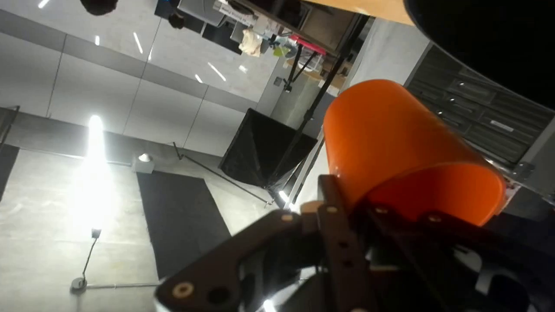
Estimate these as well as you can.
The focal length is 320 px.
1. Range to the surface at x=8, y=216? A rough figure will do.
3.1m.
2. Estimate depth: the surface at x=82, y=159. A rough figure will do.
4.4m.
3. So how far away from us is the surface at x=148, y=251 in this picture? A rough figure will do.
3.5m.
4. Which one is deeper in the image, the cup located at x=390, y=134 or the surface at x=58, y=102?
The surface at x=58, y=102.
5. Who's closer to the camera, the surface at x=54, y=268 or the surface at x=129, y=82?
The surface at x=54, y=268.
6. Check: the surface at x=36, y=249 nearer than 4m to camera?
Yes.
7. distance from the cup located at x=390, y=134 to the surface at x=129, y=82? A rough figure will do.
5.7m.
